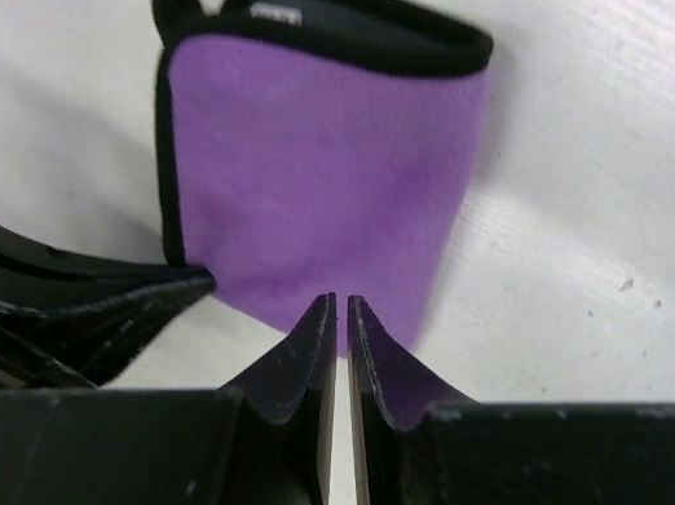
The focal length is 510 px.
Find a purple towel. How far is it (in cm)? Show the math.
Pixel: (322, 167)
Edge pixels: (160, 148), (466, 186)
Apparent span = √((466 − 160)² + (186 − 148)²) = 308 px
Physical span ≈ 14.6 cm
Distance from the camera = focal length × physical span ÷ apparent span = 510 × 14.6 ÷ 308 = 24.2 cm
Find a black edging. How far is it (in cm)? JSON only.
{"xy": [468, 57], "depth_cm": 18.7}
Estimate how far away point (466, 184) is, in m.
0.21
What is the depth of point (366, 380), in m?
0.08
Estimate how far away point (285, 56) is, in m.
0.20
